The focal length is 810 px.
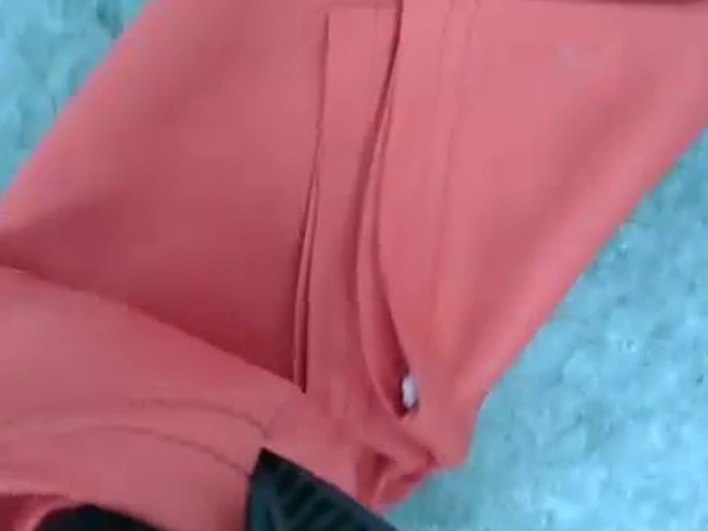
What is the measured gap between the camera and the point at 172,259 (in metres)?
0.204

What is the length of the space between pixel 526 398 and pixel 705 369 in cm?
4.8

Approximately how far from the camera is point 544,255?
206 millimetres

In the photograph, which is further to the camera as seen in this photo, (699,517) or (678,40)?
(699,517)

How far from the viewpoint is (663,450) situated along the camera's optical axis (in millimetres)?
237

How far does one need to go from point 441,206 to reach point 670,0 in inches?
2.72

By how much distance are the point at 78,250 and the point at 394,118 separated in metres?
0.086

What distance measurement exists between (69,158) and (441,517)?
14.5 centimetres

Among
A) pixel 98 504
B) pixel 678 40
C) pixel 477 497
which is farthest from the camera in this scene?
pixel 477 497

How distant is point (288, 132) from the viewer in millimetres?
207

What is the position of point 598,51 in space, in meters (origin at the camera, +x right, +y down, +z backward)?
(0.057, -0.050, -0.203)

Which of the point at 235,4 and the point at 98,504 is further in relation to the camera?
the point at 235,4

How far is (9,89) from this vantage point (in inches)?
8.86

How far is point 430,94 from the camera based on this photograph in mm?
206

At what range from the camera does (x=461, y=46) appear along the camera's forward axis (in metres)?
0.205

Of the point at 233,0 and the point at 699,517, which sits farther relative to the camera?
the point at 699,517

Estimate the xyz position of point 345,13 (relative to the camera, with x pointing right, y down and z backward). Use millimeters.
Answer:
(-2, -61, -205)

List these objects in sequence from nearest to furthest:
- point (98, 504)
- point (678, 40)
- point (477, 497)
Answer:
1. point (98, 504)
2. point (678, 40)
3. point (477, 497)

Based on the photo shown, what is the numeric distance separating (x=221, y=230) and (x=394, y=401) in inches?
2.45

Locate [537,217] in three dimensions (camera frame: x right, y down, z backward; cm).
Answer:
(4.4, -1.1, -20.6)

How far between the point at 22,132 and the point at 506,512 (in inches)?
6.94

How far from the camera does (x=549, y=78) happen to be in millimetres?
205

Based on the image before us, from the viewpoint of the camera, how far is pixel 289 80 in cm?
20.6
